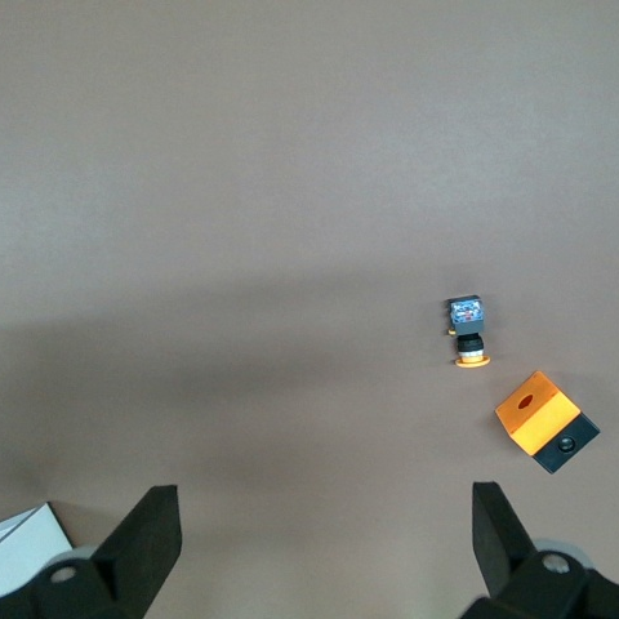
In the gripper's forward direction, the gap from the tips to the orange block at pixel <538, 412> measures 34.3 cm.
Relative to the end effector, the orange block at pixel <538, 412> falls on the right.
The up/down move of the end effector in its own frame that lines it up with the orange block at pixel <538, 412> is 8.5 cm down.
